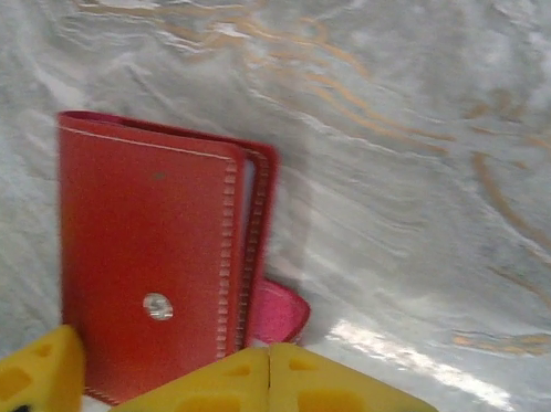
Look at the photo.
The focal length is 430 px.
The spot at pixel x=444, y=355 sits 4.8 inches from the camera.
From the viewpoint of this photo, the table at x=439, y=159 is 4.4 inches away.
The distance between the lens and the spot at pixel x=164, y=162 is 4.6 inches.
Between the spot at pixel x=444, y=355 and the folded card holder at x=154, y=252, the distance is 3.4 inches.
